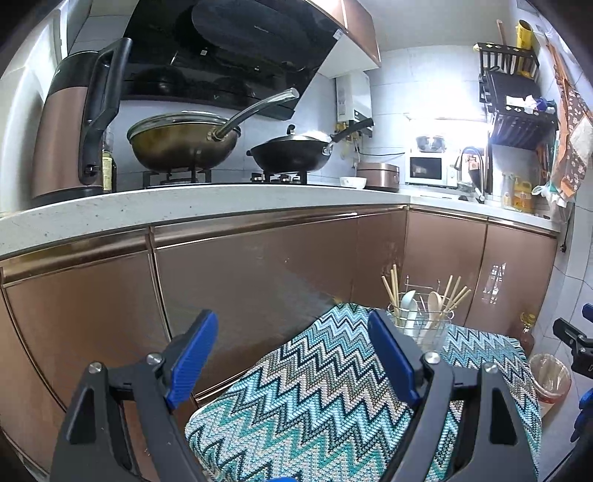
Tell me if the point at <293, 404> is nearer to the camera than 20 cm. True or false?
false

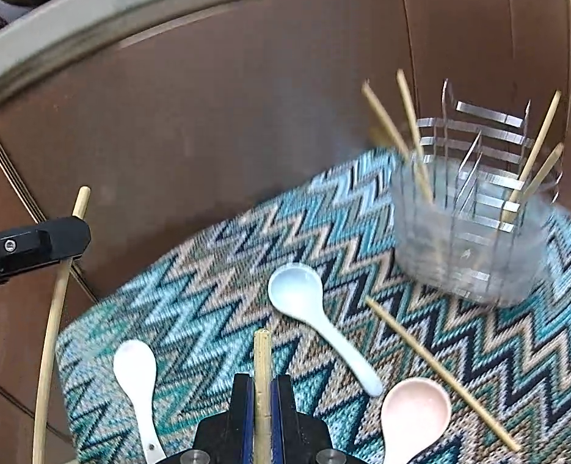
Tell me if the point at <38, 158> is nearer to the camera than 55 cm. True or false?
true

